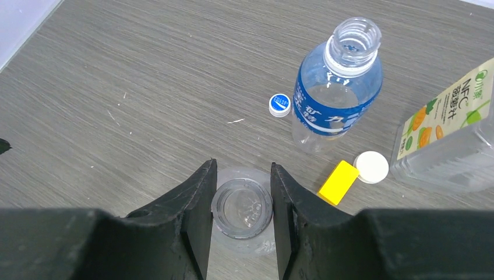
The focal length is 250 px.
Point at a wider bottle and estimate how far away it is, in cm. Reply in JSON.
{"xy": [338, 83], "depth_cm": 16.9}
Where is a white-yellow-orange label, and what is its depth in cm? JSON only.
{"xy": [458, 108], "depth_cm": 20.3}
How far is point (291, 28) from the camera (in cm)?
40.2
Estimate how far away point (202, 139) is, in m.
0.360
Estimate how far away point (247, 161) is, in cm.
34.2
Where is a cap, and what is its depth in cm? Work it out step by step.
Pixel: (280, 103)
Edges: (279, 93), (279, 116)
Apparent size = 116 - 93 = 23 px
Real size ≈ 3.3 cm
Depth = focal length * real size / apparent size = 250 * 3.3 / 23 = 35.9 cm
